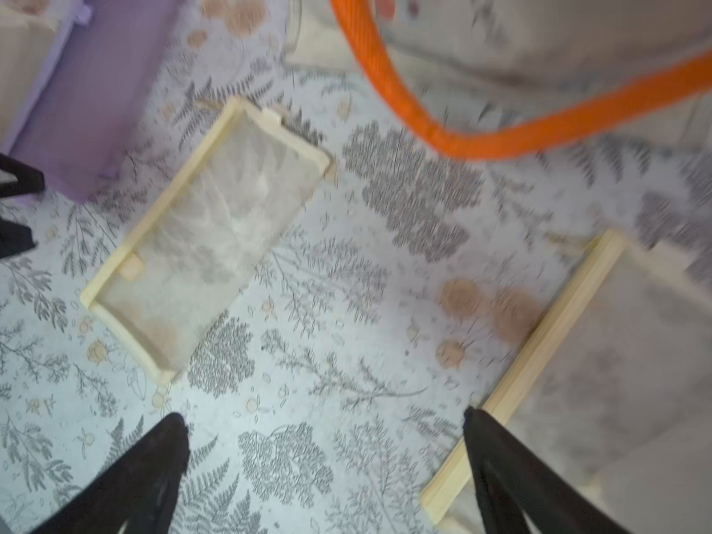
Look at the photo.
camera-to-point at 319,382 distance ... 23 centimetres
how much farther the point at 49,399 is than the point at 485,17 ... 3 centimetres
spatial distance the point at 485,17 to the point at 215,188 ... 24 centimetres
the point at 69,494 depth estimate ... 22 centimetres
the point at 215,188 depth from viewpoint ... 27 centimetres
